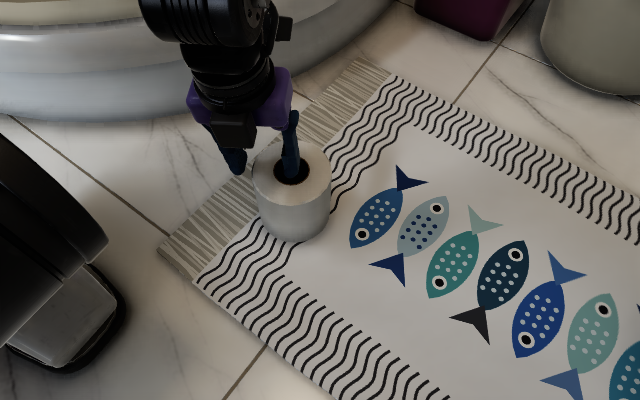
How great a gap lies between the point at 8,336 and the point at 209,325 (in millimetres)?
294

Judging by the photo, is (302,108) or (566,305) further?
(302,108)

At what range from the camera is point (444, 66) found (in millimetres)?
730

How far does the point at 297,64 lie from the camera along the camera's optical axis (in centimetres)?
69.8

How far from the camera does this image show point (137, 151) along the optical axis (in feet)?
2.084

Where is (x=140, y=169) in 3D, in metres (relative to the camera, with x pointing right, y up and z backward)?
(-0.255, 0.043, -0.619)

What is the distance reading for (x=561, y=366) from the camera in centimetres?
48.0

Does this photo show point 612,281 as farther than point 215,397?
Yes

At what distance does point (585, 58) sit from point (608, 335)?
1.338 feet

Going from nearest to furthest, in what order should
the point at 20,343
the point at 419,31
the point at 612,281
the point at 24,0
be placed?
the point at 20,343 < the point at 24,0 < the point at 612,281 < the point at 419,31

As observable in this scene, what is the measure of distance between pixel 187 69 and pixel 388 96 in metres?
0.304

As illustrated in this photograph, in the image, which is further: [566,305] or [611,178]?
[611,178]

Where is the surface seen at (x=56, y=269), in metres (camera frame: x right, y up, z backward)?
(-0.137, -0.036, -0.227)

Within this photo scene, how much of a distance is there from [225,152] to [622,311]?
493mm

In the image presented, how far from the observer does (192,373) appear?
479mm

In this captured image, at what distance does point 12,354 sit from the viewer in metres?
0.488

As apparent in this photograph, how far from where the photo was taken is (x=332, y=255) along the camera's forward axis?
0.547 meters

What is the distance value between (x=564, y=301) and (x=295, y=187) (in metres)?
0.346

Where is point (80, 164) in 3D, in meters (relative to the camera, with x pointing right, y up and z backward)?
(-0.342, 0.051, -0.623)

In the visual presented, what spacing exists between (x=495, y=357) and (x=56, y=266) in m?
0.444

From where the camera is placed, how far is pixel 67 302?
1.519 ft

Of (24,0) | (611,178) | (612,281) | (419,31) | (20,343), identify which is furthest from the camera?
(419,31)

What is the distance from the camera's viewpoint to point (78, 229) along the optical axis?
22.2 cm
